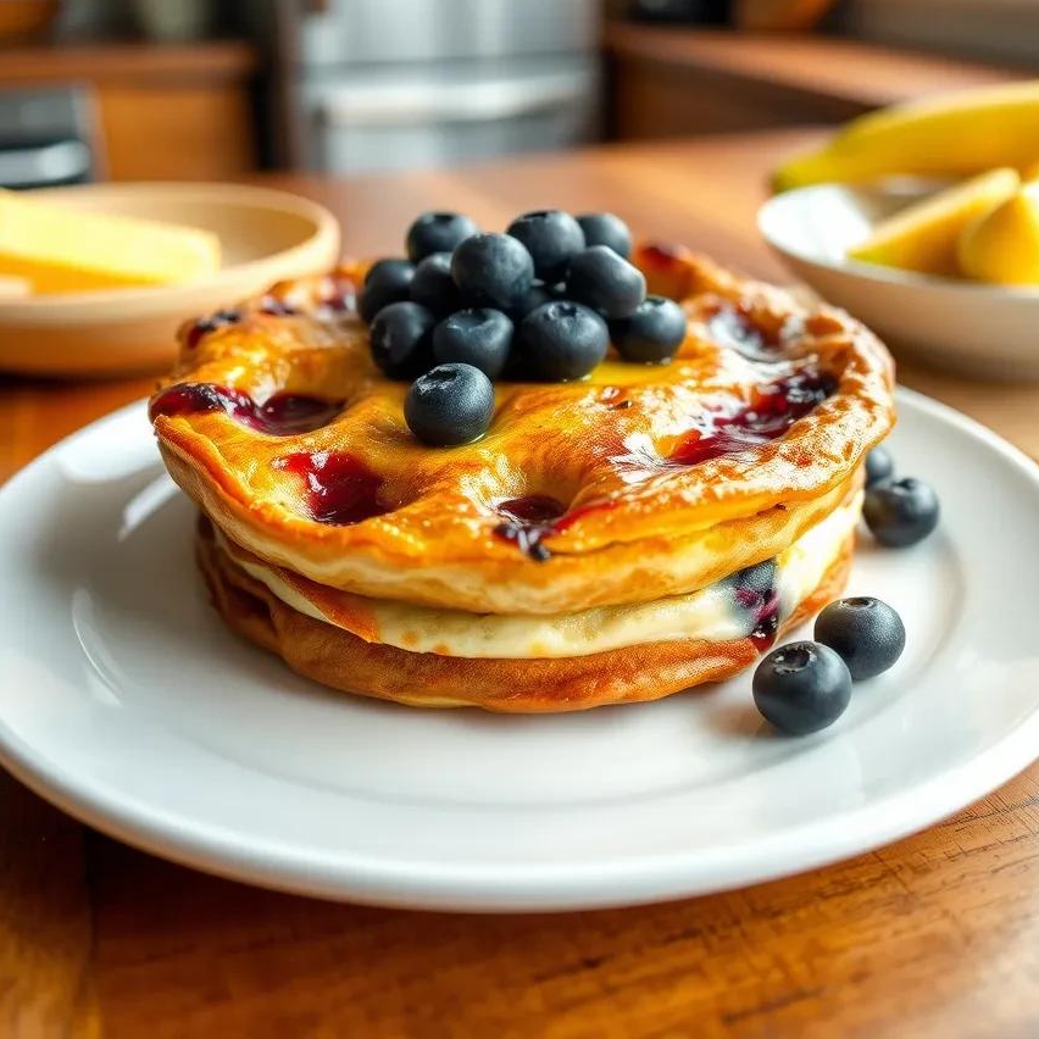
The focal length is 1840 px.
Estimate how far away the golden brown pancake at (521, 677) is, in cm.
34.5
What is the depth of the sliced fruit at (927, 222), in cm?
53.8
